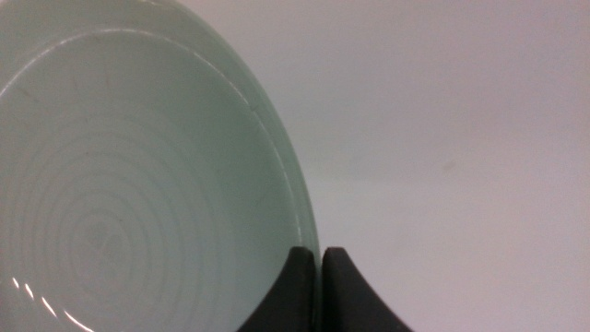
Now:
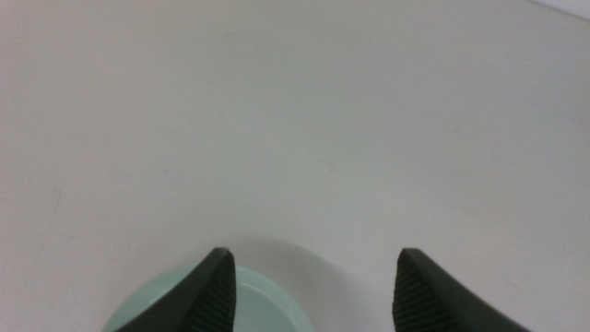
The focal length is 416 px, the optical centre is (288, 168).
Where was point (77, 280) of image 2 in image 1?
out of view
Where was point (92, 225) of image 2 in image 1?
out of view
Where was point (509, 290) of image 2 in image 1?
[341, 208]
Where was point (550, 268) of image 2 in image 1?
[374, 167]
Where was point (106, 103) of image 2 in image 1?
out of view
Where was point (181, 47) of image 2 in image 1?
out of view
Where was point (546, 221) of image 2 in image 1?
[355, 121]
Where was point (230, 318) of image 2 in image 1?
on the gripper
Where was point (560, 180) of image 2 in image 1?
[356, 71]
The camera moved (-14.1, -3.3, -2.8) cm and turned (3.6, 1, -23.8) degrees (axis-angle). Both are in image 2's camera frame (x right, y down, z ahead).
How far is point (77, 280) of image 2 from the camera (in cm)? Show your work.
Match in image 1: out of view, so can't triangulate
Depth by eye ≈ 33.6 cm
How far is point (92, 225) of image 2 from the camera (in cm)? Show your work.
Match in image 1: out of view, so can't triangulate
Depth by eye ≈ 34.9 cm
